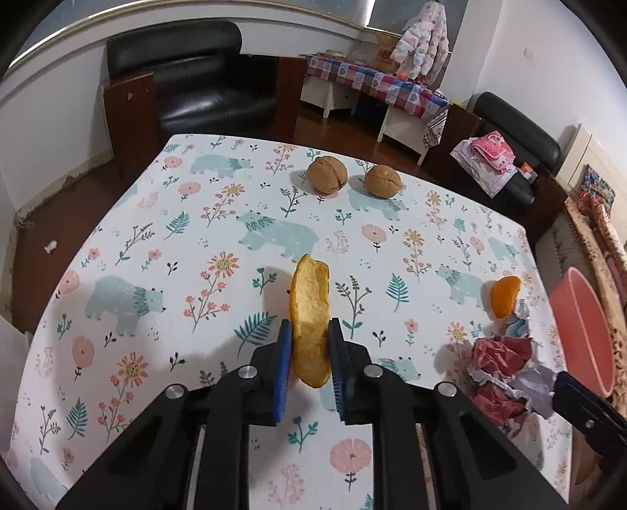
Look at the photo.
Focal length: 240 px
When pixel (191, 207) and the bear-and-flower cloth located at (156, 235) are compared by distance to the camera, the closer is the bear-and-flower cloth located at (156, 235).
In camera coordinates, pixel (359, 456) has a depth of 10 centimeters.
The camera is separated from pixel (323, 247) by 18 centimeters.
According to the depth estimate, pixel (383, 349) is 14 centimeters from the camera.
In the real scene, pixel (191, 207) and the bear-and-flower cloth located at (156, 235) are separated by 4 centimeters, point to point.
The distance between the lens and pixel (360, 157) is 137 centimeters.
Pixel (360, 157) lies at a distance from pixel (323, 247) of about 139 centimeters.
